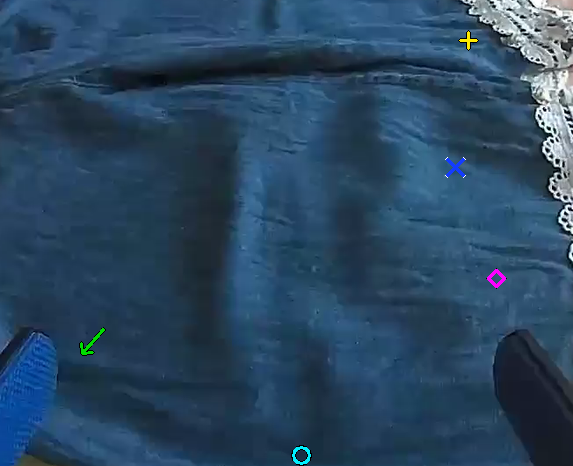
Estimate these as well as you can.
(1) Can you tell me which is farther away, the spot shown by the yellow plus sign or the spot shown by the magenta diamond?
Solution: spot shown by the yellow plus sign
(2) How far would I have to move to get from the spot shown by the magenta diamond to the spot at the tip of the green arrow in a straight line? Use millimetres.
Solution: 166
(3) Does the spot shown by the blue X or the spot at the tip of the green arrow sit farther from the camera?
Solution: spot shown by the blue X
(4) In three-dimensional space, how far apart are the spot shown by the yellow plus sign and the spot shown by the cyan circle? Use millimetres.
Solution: 241
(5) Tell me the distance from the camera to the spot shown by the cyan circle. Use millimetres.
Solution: 178
